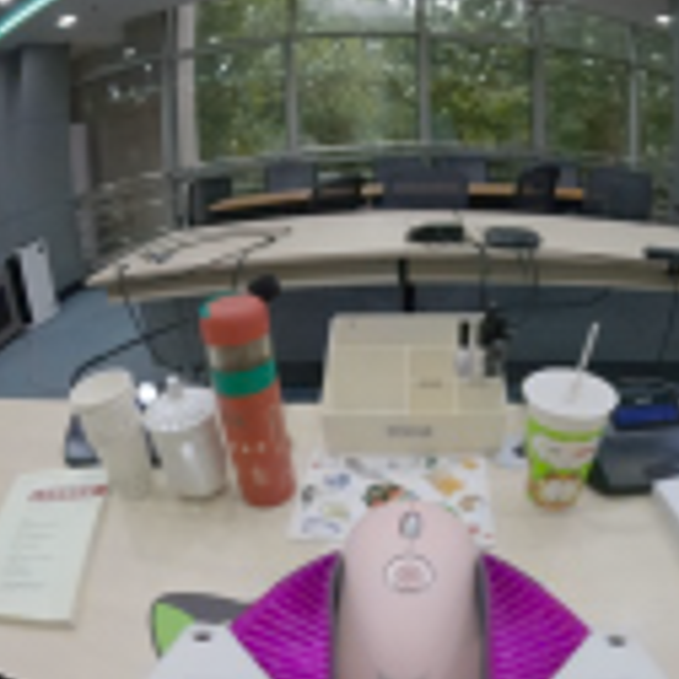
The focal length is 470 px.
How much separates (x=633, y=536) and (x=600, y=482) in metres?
0.08

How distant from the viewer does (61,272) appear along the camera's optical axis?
4.42 meters

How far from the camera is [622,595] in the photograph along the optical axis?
1.037 ft

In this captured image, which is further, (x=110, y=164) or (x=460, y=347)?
(x=110, y=164)

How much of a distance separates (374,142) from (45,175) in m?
3.54

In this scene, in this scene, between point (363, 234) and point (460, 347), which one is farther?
point (363, 234)

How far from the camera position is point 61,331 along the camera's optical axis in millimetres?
3437

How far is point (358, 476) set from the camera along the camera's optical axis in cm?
52.2

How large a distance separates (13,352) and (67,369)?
101.4cm

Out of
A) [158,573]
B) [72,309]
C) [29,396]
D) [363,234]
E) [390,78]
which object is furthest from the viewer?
[390,78]

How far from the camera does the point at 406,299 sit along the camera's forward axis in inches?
71.34

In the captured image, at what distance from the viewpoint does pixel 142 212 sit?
482.0 centimetres

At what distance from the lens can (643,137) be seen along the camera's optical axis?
166.68 inches

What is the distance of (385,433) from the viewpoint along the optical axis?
544mm

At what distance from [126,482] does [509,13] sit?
5.38 meters

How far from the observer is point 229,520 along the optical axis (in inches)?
18.62

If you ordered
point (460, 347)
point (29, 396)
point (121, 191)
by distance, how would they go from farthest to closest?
point (121, 191) > point (29, 396) > point (460, 347)

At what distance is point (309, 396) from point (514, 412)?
5.084 ft

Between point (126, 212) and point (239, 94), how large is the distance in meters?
1.78

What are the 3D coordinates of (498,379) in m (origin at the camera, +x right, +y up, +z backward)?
(0.192, -0.048, -0.550)

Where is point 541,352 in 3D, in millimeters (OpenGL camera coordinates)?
(959, -53, -2111)

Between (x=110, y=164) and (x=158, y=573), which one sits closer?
(x=158, y=573)

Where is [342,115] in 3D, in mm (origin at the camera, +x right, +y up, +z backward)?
(-43, 2356, -4581)
